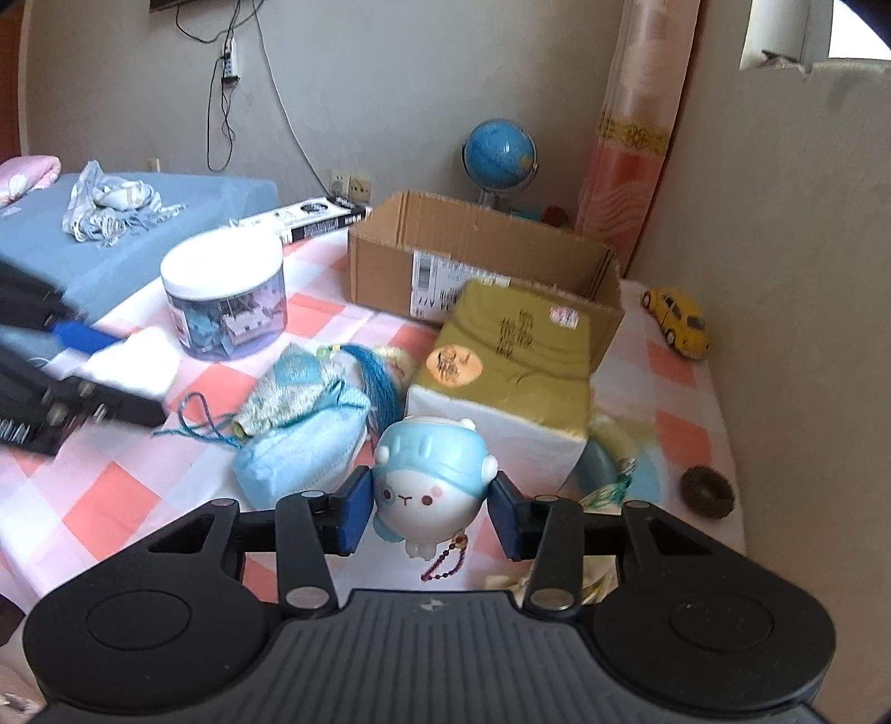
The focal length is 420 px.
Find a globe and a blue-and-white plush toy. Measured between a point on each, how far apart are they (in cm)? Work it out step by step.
Globe: at (499, 152), depth ≈ 96.8 cm
Blue-and-white plush toy: at (434, 471), depth ≈ 12.2 cm
Difference across the image ≈ 65.2 cm
Depth difference = 96.8 − 12.2 = 84.6 cm
Total distance = √(difference across the image² + depth difference²) = √(65.2² + 84.6²) = 106.8 cm
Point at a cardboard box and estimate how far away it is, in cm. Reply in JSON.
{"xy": [440, 240], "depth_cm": 43.0}
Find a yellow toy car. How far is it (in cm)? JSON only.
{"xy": [679, 318], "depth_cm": 38.1}
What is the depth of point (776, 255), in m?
0.276
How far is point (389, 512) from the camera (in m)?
0.125
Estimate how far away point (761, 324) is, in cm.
29.0
